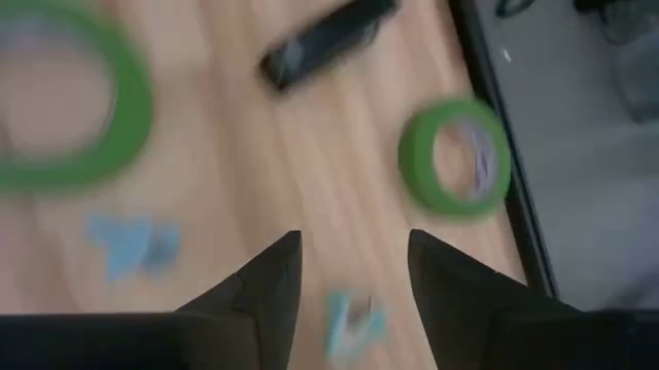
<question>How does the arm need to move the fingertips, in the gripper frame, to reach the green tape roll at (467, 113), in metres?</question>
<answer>0.126 right, 0.009 up and 0.230 forward</answer>
